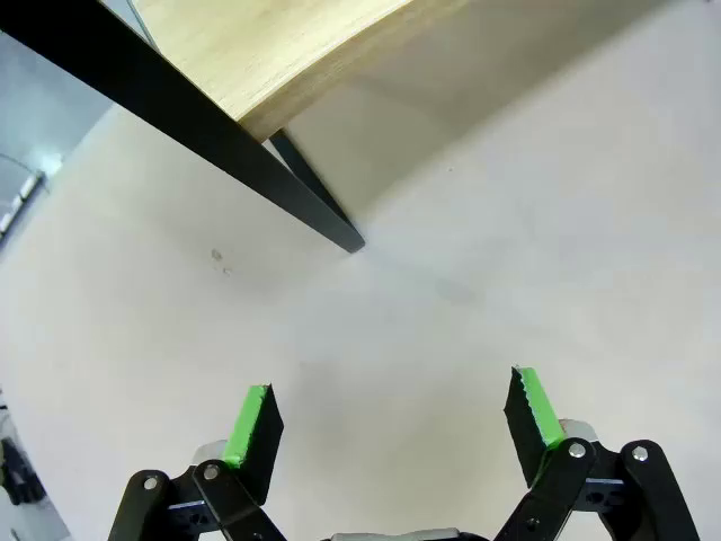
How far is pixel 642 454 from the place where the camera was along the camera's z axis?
7.8cm

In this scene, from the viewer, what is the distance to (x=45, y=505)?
0.272 metres

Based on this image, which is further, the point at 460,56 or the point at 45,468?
the point at 45,468

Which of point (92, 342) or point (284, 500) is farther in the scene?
point (92, 342)

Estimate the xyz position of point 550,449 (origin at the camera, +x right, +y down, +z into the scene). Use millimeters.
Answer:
(48, 44, 90)

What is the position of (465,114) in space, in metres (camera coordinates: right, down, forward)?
(0.064, -0.102, 0.236)

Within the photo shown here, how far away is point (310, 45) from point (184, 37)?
0.039m

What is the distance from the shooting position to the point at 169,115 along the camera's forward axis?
0.071 meters

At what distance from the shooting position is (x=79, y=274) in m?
0.275

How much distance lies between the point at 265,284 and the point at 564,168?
19.9cm

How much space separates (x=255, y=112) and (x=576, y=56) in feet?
0.820

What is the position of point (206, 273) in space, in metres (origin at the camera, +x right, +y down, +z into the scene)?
(-0.102, -0.003, 0.255)

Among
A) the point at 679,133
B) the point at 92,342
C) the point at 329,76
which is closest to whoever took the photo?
the point at 329,76

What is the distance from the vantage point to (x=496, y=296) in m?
0.225

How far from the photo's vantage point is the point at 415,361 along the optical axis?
0.752 feet

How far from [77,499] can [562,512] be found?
0.390m

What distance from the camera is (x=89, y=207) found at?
27.9 centimetres

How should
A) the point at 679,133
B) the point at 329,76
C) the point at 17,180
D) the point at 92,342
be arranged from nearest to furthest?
the point at 329,76 < the point at 679,133 < the point at 92,342 < the point at 17,180

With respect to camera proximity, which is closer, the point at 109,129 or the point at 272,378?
the point at 272,378

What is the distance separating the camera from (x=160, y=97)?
0.066 metres

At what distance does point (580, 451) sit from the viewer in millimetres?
84

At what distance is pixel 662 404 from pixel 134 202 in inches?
15.47

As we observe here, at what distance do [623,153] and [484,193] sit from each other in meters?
0.101
